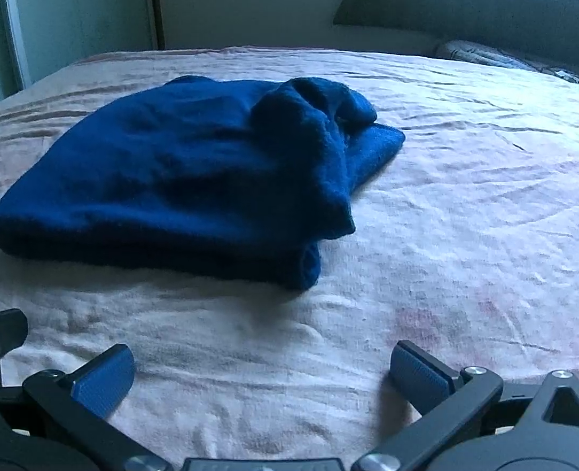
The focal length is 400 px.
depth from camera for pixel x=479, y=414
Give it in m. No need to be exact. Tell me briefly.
0.07 m or so.
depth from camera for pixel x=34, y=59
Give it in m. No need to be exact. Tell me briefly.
0.87 m or so.
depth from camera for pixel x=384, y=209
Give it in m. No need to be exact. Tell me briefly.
0.22 m or so.
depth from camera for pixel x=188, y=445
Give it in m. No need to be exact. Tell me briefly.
0.11 m or so.
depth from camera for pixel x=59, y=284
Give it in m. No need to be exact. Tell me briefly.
0.17 m or so.
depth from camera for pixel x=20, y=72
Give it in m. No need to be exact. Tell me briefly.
0.82 m or so.
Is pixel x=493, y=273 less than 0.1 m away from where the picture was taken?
No.
